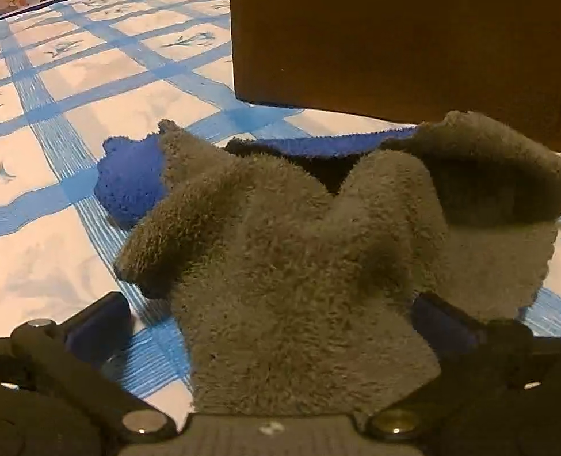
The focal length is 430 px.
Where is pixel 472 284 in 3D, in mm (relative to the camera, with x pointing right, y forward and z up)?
(74, 152, -23)

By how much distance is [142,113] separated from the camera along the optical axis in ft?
0.899

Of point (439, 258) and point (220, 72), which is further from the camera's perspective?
point (220, 72)

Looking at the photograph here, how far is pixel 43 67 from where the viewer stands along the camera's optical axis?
35.7 centimetres

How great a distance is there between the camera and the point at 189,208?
0.132 metres

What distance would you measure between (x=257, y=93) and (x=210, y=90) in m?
0.042

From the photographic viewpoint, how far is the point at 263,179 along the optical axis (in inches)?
5.36

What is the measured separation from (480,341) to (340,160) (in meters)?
0.083

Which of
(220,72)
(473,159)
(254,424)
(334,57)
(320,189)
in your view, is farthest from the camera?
(220,72)

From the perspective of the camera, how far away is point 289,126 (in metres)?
0.258

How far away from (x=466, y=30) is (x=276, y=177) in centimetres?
16.3

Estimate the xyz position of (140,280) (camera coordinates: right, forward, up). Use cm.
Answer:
(-4.5, 13.3, -1.7)

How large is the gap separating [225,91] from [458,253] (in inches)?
7.98

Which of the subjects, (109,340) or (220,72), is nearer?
(109,340)

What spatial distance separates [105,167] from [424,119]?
0.192m

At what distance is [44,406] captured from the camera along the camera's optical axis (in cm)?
6.1

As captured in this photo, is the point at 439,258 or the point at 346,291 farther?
the point at 439,258

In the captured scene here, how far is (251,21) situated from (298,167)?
150 mm

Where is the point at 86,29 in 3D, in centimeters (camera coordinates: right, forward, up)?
(-24.5, 45.8, 24.5)

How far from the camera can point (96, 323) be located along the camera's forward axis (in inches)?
4.55

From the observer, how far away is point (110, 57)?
364 millimetres

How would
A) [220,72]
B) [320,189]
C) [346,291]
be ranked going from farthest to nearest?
[220,72], [320,189], [346,291]

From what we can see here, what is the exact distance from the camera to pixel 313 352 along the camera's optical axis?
109mm
